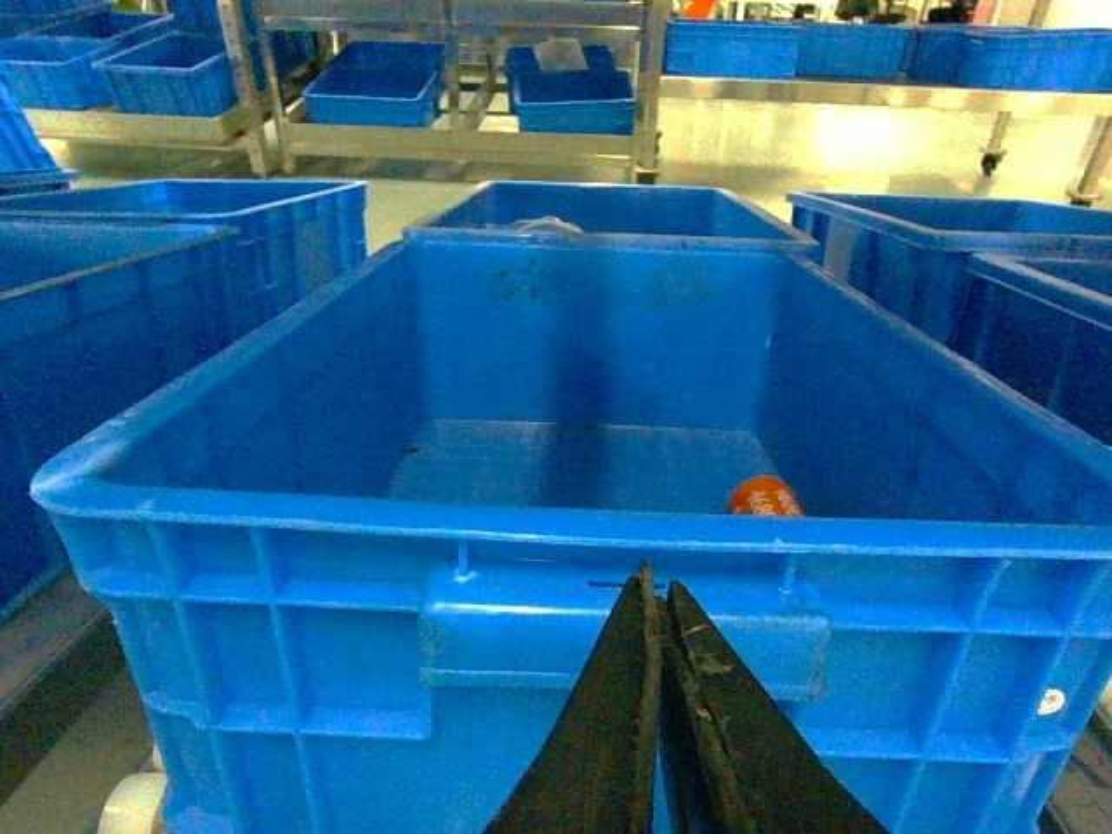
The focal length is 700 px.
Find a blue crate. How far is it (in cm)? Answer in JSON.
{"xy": [523, 523], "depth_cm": 17.3}
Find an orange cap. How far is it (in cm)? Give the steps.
Position in the image: (763, 497)
Opposite edges: (730, 496), (794, 496)
Size in pixels = 794 - 730 = 64 px
Real size: about 3.8 cm
Depth = focal length * real size / size in pixels = 700 * 3.8 / 64 = 41.6 cm
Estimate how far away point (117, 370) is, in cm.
44.7
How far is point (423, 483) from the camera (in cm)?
51.4
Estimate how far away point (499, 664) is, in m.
0.18
